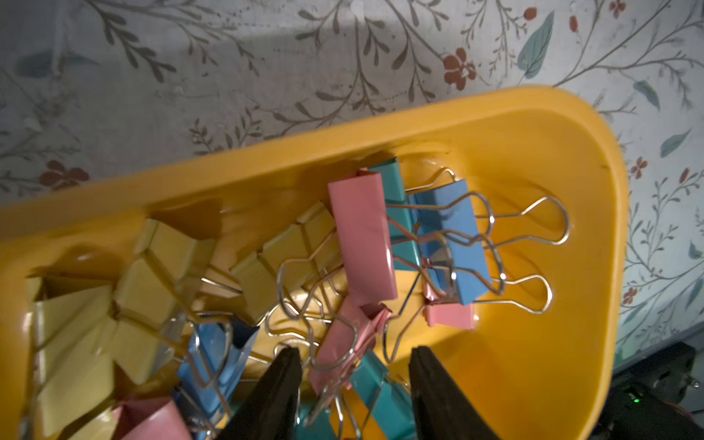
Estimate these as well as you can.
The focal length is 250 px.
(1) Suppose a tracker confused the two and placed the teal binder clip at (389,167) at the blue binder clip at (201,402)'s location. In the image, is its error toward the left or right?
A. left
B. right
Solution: A
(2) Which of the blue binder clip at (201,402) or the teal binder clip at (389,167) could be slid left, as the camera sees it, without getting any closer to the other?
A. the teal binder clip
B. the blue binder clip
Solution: B
